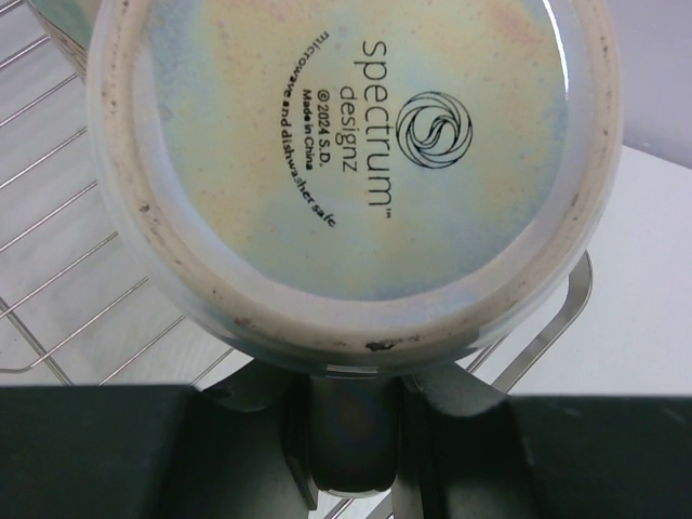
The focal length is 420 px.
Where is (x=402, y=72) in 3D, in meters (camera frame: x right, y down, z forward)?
(0.008, -0.031, 0.070)

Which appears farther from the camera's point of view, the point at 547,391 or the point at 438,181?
the point at 547,391

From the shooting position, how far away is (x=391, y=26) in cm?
6.9

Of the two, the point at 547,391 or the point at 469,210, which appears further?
the point at 547,391

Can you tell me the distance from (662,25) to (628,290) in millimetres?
157

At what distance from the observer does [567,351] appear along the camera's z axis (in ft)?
0.879

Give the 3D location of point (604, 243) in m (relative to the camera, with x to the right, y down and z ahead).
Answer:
(0.171, -0.011, 0.283)

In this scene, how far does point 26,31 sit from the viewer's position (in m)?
0.265

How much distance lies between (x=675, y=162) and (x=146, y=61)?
14.08 inches

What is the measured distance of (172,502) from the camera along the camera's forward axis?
0.029 meters

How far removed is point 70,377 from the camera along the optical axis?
0.770 ft

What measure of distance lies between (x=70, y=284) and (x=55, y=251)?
0.073 ft

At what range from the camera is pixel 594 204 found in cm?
7.2

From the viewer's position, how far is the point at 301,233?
0.071m

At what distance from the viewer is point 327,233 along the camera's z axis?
0.071 meters

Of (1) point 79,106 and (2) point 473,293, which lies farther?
(1) point 79,106

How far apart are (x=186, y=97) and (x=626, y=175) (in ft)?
1.036

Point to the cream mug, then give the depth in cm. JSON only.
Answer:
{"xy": [346, 162], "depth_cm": 7.1}
